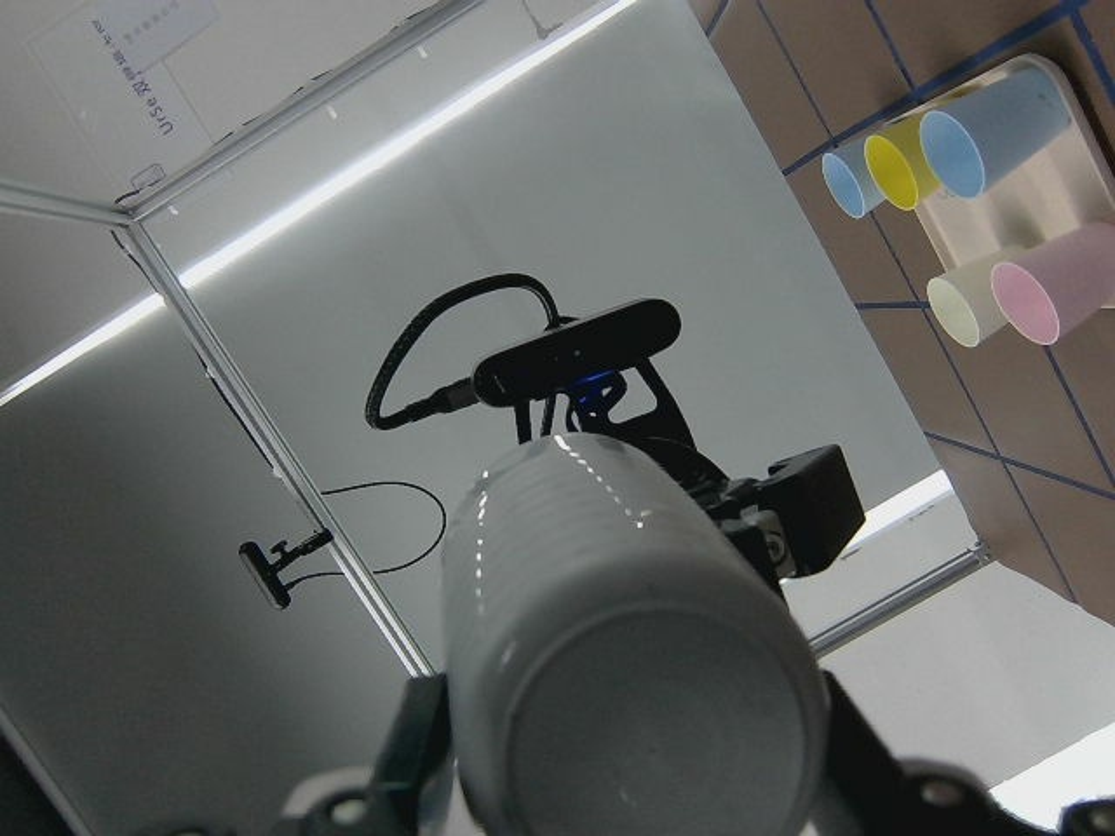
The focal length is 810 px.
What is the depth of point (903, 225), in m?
0.972
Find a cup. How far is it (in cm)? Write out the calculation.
Pixel: (1058, 283)
Opposite edges: (1046, 242), (1081, 322)
Span in pixels = √((1081 - 1046)² + (322 - 242)²) = 87 px
Real span ≈ 6.8 cm
Distance = focal length · real span / span in pixels = 810 · 6.8 / 87 = 63.3 cm
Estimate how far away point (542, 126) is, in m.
2.453
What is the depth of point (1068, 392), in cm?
83.2
